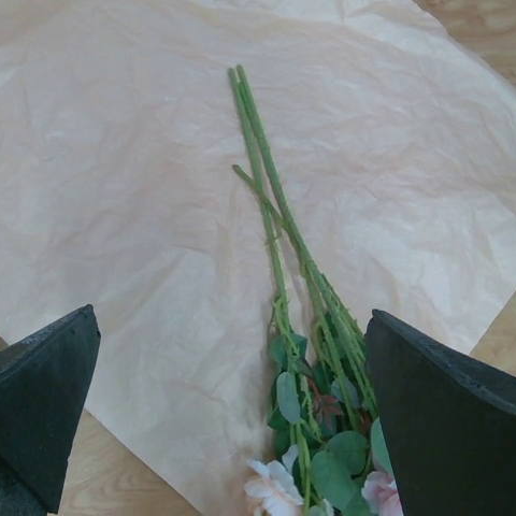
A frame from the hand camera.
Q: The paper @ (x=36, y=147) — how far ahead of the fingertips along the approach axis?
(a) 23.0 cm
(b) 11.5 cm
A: (a) 23.0 cm
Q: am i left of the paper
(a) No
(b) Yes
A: (a) No
